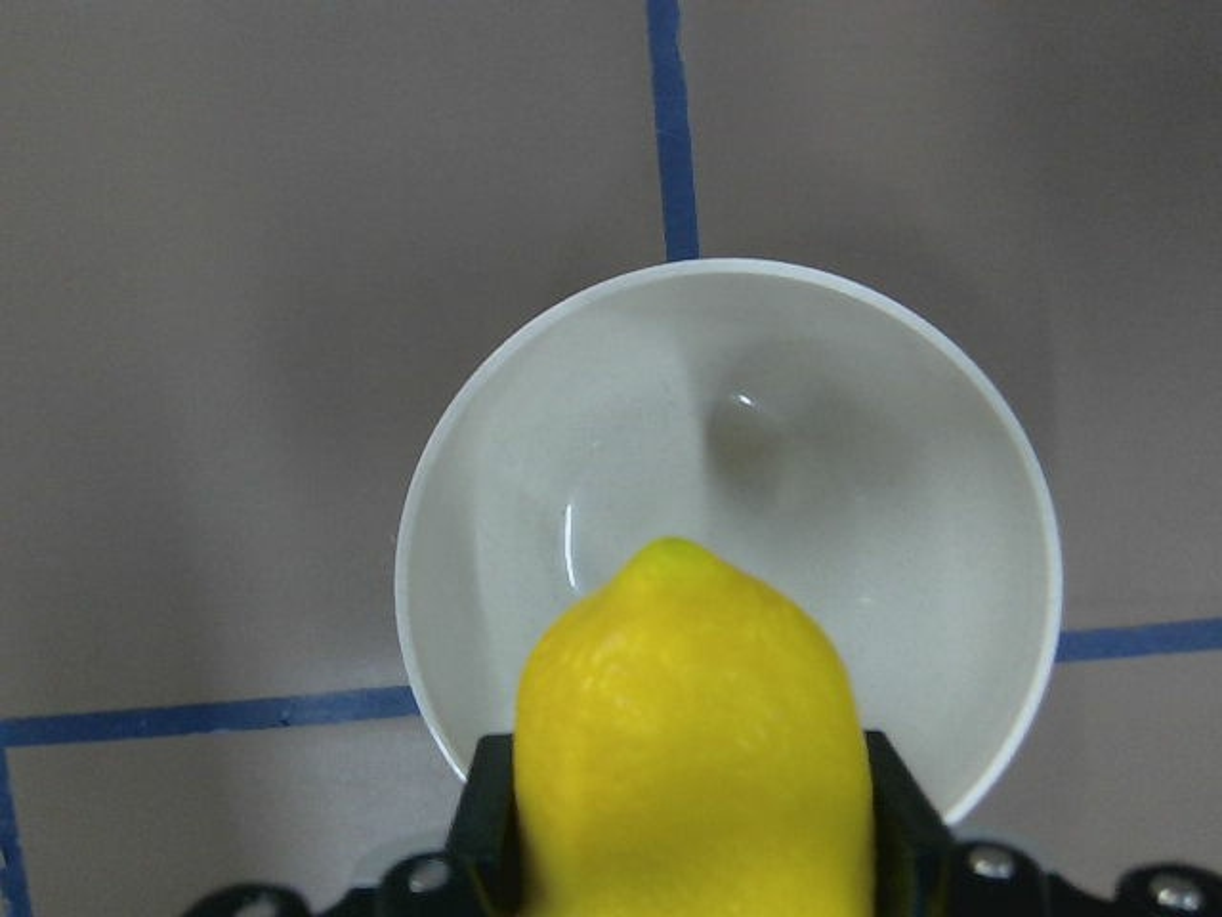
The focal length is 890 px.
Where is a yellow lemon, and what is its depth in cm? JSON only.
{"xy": [694, 765], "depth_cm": 12.4}
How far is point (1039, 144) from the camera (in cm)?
23.5
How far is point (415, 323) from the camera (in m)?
0.248
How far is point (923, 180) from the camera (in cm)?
23.7
